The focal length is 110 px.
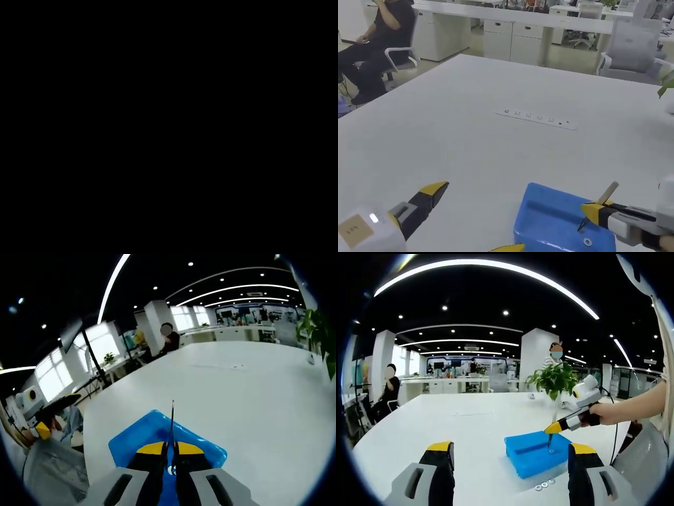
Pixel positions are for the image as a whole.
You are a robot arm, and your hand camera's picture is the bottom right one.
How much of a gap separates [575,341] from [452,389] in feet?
15.06

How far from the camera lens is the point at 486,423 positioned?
479 mm

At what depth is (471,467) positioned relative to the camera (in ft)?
0.70

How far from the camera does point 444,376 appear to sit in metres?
4.63

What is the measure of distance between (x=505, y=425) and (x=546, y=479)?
30.9cm

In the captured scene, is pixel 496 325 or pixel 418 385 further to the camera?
pixel 496 325

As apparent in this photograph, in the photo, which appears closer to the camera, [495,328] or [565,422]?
[565,422]

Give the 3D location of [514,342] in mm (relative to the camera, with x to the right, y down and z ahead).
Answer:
(105, -2272, 4829)

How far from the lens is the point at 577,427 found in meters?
0.24

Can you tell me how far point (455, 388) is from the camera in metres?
2.35

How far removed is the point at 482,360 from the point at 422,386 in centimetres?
298.9

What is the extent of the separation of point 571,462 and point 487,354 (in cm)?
542.0

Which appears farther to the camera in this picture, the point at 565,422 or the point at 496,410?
the point at 496,410

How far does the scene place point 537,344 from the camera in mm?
3033

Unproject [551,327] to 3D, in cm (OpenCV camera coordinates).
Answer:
(133.6, -214.2, 313.4)

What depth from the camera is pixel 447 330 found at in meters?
3.31

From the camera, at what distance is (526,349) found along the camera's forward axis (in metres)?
3.48
